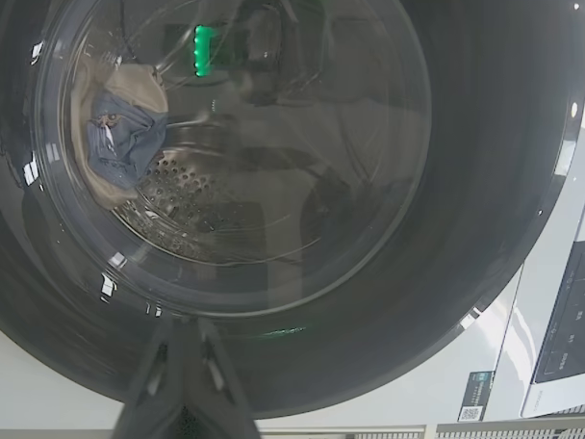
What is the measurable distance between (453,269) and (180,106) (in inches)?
9.80

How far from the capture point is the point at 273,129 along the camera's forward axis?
0.39m

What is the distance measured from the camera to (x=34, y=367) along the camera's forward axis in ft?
1.36

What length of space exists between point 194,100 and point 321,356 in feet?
0.79

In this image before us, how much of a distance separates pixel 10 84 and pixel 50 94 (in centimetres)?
3.3

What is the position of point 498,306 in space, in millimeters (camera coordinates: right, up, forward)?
(182, -80, 453)

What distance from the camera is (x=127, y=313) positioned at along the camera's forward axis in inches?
15.55

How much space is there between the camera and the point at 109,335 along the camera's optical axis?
1.259ft

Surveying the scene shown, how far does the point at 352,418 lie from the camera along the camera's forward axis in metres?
0.48

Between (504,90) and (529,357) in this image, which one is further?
(529,357)

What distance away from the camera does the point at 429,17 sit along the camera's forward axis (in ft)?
1.15

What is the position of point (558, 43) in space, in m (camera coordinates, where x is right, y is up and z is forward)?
(0.163, 0.107, 0.337)

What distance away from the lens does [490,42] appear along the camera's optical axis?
1.122ft

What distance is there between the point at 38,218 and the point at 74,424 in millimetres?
237

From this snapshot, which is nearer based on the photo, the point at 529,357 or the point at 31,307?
the point at 31,307

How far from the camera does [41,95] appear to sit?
344 mm

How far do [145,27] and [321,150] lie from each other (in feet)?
0.54

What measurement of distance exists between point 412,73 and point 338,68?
55mm

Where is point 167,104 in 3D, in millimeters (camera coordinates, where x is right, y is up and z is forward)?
(-97, 90, 370)

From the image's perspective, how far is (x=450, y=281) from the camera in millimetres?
398
